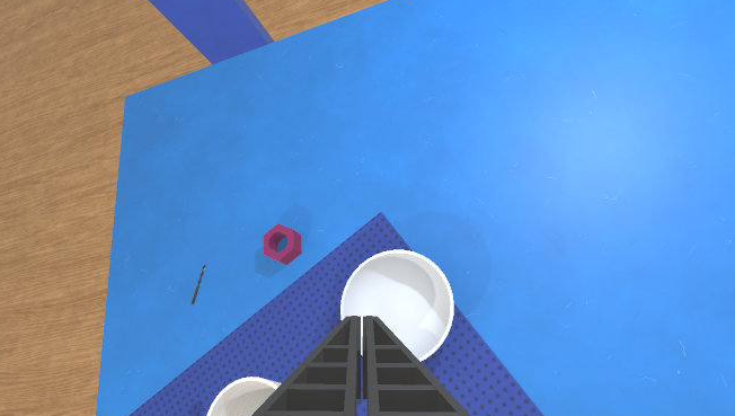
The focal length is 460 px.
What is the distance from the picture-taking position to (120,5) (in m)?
2.431

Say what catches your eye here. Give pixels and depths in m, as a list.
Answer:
- bowl (403, 299): 0.463 m
- nut (276, 238): 0.531 m

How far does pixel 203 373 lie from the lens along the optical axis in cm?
51.0

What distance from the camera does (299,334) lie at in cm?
49.0

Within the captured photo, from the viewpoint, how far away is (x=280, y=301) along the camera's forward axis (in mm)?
511

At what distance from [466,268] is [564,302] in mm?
92

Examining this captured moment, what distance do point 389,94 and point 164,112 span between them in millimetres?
346

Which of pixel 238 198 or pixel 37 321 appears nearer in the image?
pixel 238 198

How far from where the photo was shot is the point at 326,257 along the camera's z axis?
511 mm

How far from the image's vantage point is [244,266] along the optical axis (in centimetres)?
54.2

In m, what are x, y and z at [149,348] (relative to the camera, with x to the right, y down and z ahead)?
(-0.263, 0.171, 0.546)

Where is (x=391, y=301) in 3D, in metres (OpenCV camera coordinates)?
(0.025, 0.095, 0.466)

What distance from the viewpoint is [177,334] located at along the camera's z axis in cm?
54.0

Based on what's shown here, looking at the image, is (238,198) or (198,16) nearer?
(238,198)

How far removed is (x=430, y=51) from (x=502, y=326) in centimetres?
32.9

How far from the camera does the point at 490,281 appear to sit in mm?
447

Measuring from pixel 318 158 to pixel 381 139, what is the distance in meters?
0.081
